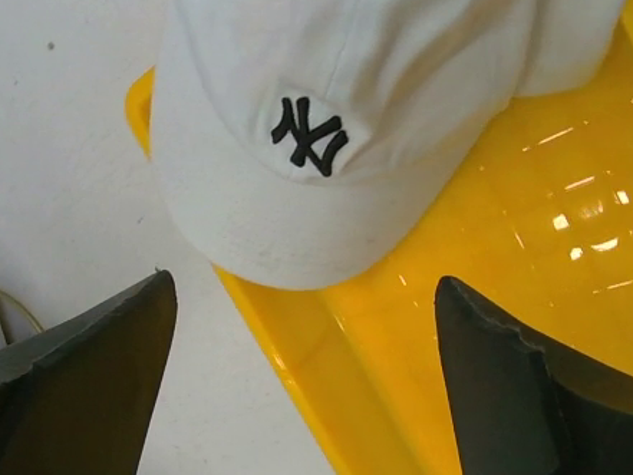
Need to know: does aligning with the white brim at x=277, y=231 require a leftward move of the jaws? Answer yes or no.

Yes

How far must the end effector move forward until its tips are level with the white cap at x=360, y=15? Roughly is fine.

79 millimetres

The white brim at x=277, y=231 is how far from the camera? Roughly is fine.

288 millimetres

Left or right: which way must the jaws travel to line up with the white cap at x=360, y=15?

Right

